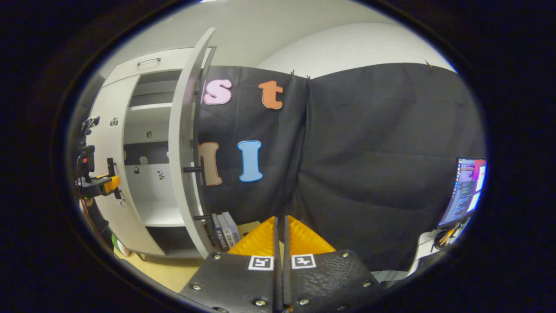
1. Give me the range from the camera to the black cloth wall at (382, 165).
I'd say 50.0 centimeters.
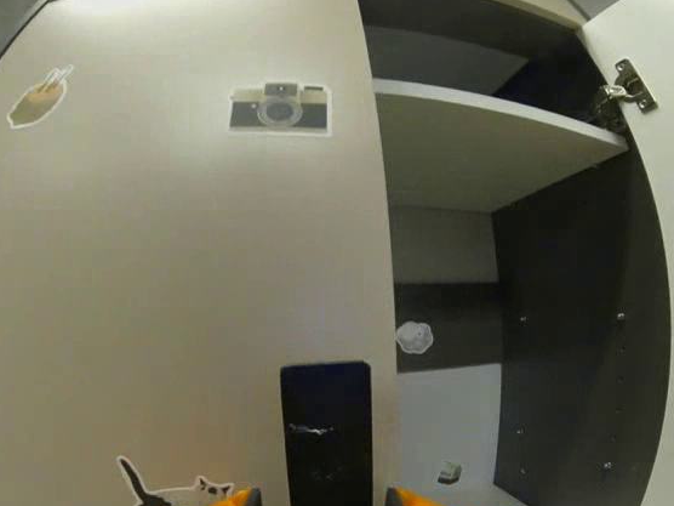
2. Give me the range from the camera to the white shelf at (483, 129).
I'd say 26.6 centimeters.
